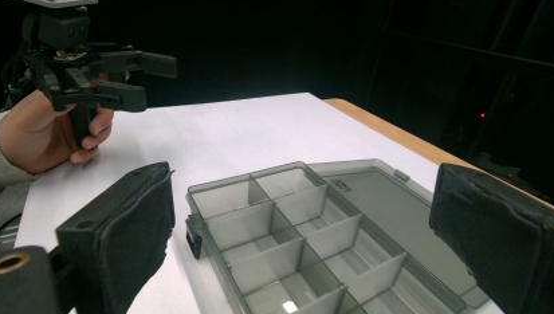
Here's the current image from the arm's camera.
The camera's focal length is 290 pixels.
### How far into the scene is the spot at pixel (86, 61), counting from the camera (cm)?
29.5

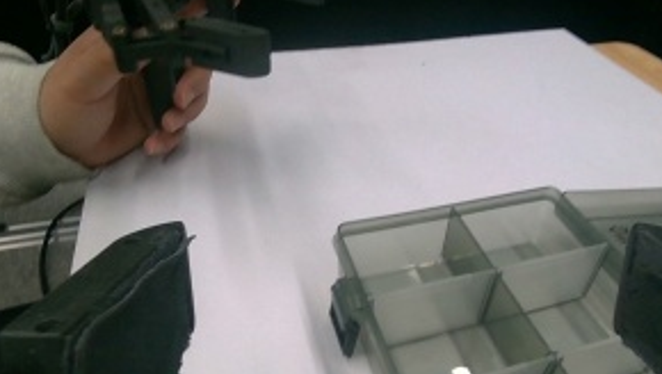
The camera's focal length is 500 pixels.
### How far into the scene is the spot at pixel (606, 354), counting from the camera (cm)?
19.9

